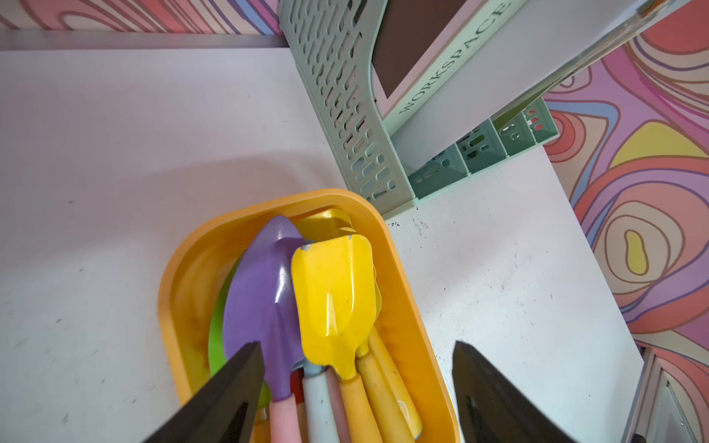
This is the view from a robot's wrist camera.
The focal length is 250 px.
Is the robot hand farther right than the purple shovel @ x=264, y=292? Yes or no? yes
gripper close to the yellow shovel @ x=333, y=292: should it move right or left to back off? right
